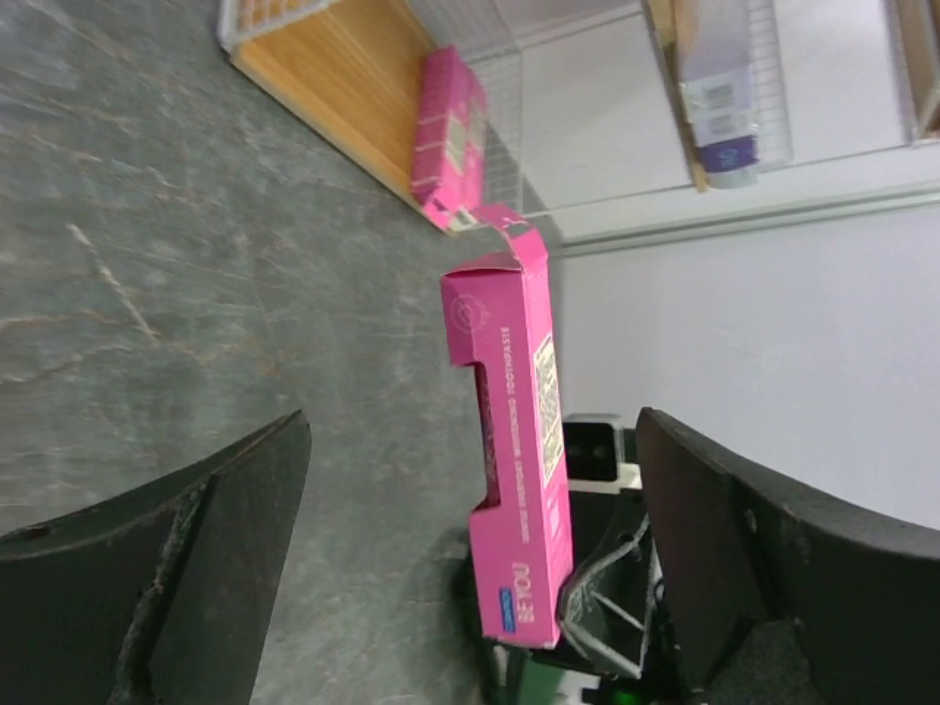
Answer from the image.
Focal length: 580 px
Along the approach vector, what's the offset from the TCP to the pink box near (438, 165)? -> 36.5 cm.
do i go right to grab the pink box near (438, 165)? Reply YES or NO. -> NO.
